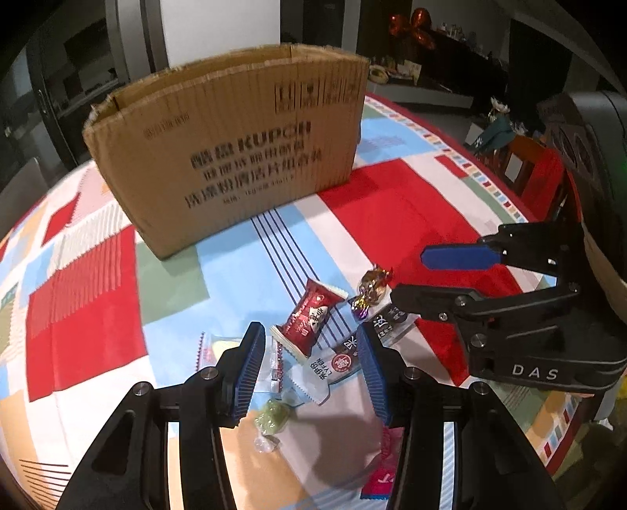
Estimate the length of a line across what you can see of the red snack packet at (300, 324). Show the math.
Actual size ≈ 5.8 cm
Endpoints: (286, 348), (326, 284)
Apparent size = sqrt((326 - 286)^2 + (348 - 284)^2) = 75 px
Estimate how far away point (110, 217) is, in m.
0.245
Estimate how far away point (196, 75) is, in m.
0.101
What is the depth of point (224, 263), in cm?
21.1
